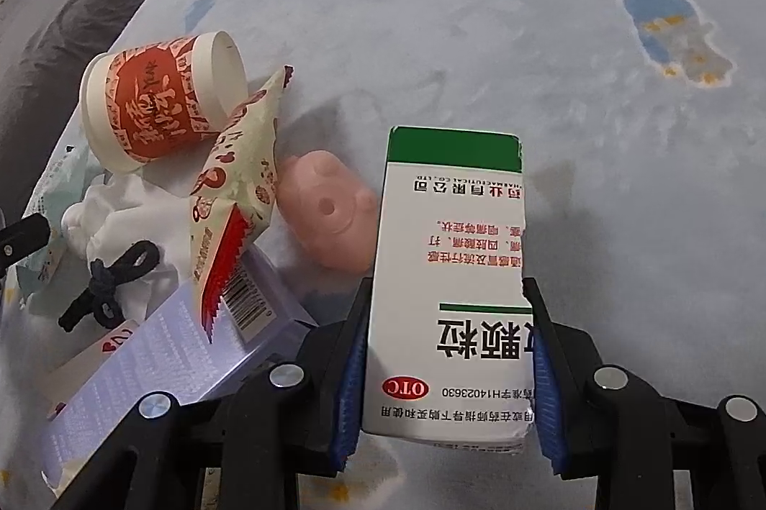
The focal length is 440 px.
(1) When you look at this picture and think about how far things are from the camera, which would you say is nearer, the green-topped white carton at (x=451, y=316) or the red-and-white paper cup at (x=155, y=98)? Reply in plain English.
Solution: The green-topped white carton is the nearer one.
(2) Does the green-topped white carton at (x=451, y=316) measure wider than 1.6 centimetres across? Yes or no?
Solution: Yes
